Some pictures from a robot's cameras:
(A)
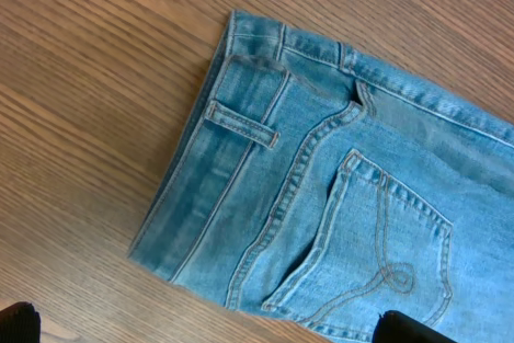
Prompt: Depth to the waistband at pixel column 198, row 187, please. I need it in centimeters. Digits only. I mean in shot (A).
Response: 23.4

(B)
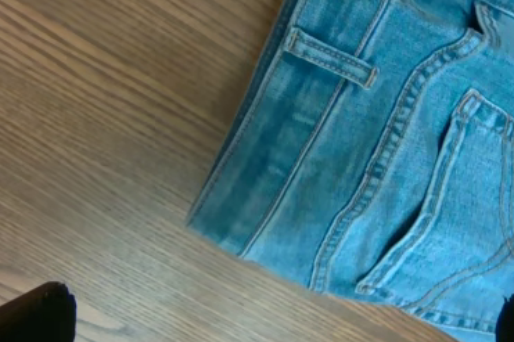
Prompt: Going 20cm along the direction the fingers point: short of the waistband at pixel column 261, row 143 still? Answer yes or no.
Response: No.

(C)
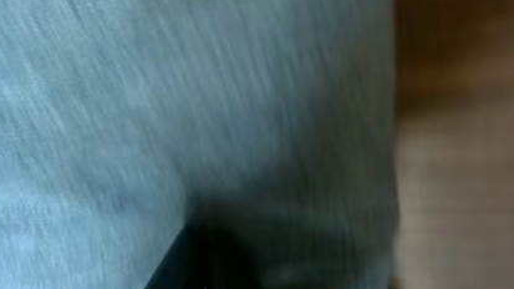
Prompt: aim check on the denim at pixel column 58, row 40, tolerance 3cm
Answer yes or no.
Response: No.

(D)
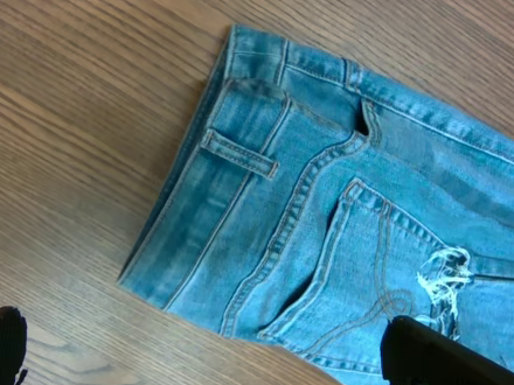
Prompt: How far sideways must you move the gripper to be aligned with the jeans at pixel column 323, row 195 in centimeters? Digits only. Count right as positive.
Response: 8.8

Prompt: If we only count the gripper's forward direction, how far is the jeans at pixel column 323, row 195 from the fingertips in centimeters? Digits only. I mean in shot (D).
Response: 18.8

